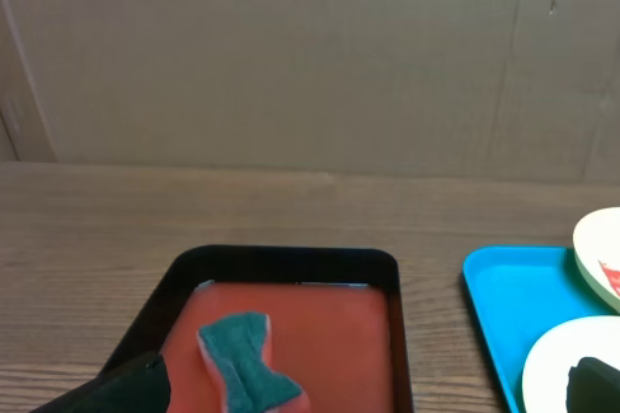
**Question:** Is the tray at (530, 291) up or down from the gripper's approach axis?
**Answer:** down

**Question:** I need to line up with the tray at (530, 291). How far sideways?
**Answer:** 15.1 cm to the right

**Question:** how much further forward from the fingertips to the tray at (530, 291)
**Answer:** approx. 25.0 cm

